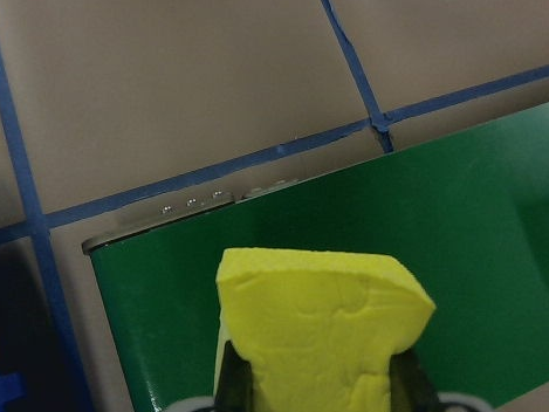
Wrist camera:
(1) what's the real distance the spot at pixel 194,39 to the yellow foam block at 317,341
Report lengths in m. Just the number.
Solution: 0.297
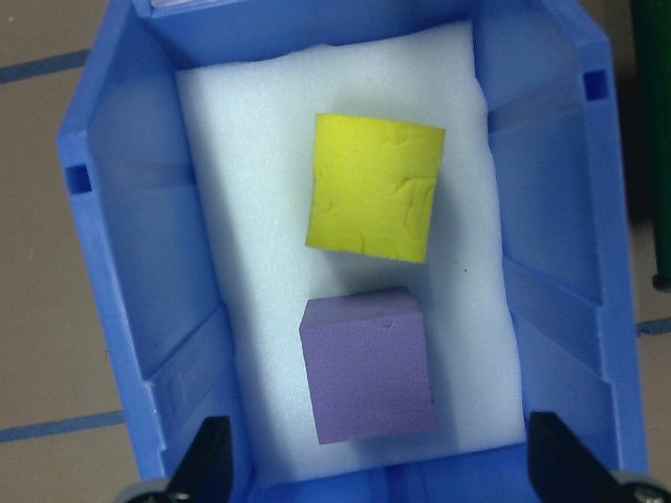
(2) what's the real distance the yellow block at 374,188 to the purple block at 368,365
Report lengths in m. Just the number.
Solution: 0.085
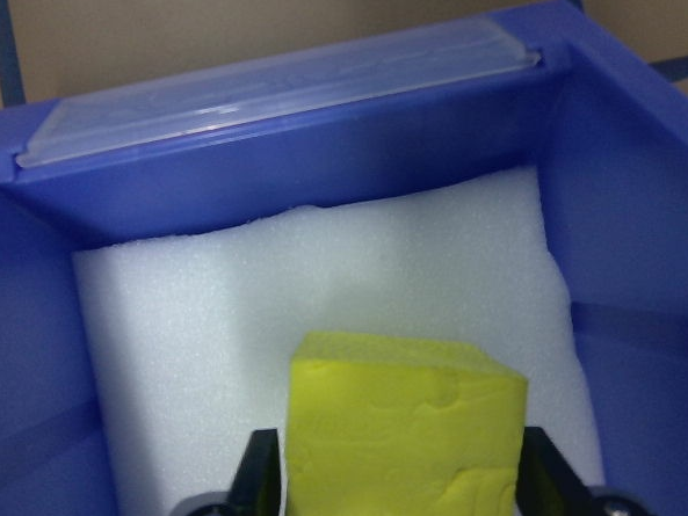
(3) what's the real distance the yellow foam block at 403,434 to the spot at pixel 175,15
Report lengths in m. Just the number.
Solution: 0.192
